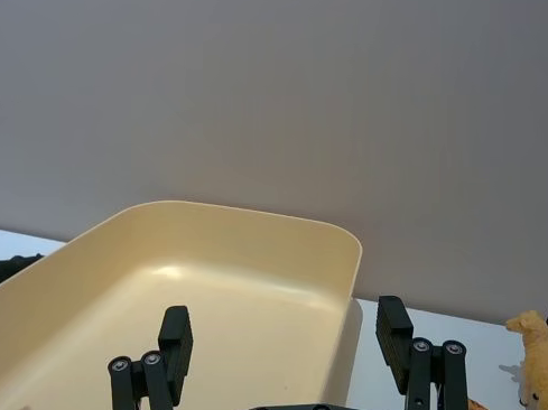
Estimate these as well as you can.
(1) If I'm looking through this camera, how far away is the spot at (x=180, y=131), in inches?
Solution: About 18.4 in
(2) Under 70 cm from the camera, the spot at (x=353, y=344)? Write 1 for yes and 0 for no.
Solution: 1
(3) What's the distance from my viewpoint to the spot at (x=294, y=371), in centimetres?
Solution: About 36.5 cm
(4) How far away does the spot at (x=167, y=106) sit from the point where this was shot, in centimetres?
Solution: About 46.3 cm
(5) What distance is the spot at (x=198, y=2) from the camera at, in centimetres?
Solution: About 41.6 cm
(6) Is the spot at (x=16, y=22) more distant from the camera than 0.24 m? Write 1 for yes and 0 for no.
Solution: 1
